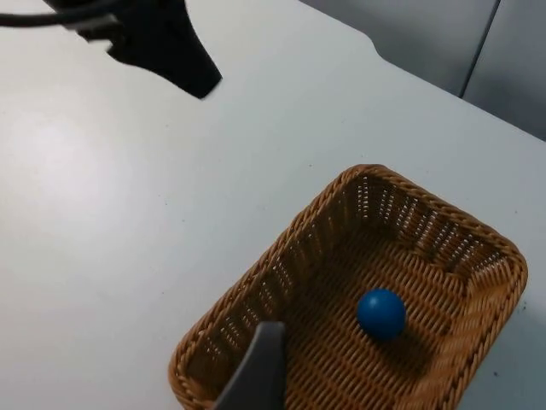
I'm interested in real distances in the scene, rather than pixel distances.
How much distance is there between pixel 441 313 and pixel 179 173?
328 mm

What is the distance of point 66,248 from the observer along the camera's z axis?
1.818 feet

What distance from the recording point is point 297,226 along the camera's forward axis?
0.496 m

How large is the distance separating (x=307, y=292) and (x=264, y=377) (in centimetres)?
43.1

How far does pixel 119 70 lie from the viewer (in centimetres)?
72.0

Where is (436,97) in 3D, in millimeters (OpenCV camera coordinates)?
(218, -161, 693)

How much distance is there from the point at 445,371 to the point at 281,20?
567mm

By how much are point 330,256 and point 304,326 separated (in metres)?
0.083

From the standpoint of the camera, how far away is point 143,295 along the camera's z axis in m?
0.522

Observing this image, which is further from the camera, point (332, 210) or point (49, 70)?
point (49, 70)

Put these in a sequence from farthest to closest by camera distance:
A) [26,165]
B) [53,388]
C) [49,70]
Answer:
[49,70] → [26,165] → [53,388]

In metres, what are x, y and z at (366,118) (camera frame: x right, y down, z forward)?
(0.122, -0.130, 0.671)

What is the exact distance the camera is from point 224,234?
566 mm

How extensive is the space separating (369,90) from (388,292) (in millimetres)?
329

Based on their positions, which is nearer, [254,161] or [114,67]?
[254,161]

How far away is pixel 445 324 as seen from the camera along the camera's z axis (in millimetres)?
497

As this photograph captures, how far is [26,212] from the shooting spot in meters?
0.581

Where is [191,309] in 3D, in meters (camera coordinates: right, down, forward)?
(-0.079, 0.089, 0.514)

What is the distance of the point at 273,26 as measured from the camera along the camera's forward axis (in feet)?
2.562

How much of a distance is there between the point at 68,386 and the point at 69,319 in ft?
0.218

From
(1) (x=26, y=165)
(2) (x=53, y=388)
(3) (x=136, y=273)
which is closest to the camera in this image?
(2) (x=53, y=388)

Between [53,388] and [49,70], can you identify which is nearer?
[53,388]

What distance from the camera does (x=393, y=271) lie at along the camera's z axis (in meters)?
0.532
